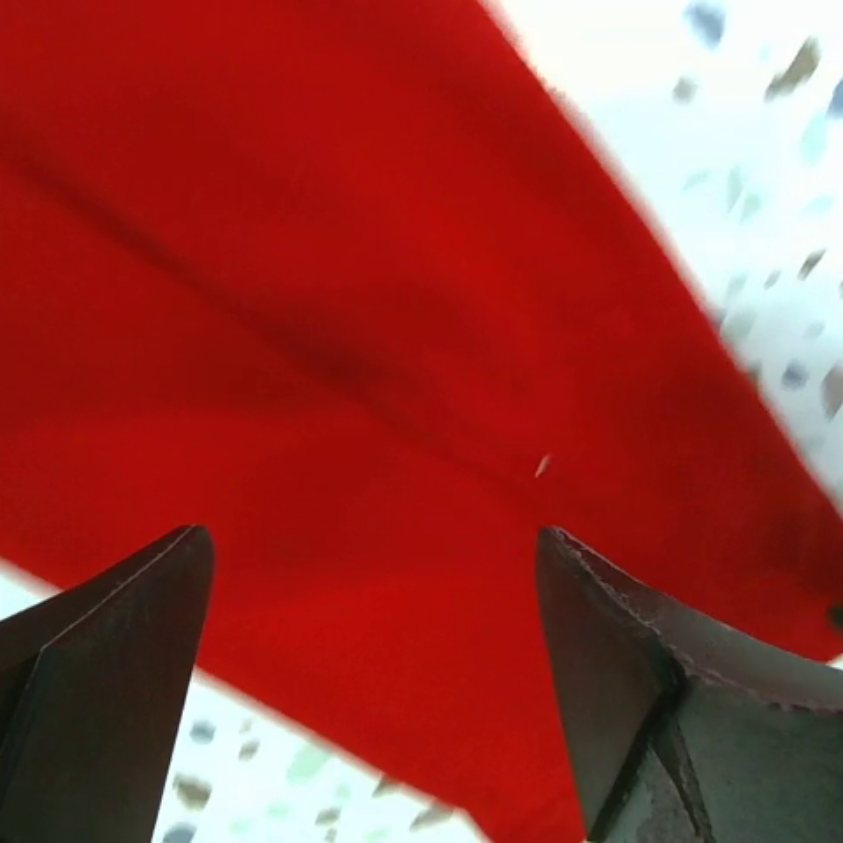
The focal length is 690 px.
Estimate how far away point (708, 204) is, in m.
0.216
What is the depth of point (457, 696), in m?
0.273
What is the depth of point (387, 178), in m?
0.185
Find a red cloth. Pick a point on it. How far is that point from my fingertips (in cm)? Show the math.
Where the fingertips would meet: pixel (370, 540), depth ~ 14.8 cm
Red cloth: pixel (281, 273), depth ~ 18.8 cm
Ahead = object depth - fingertip depth = 18.8 - 14.8 = 4.0 cm
Right of the fingertips ~ -2.7 cm
Down from the fingertips ~ -6.7 cm
Distance = sqrt(ahead**2 + right**2 + down**2) = sqrt(4.0**2 + (-2.7)**2 + (-6.7)**2) = 8.3 cm
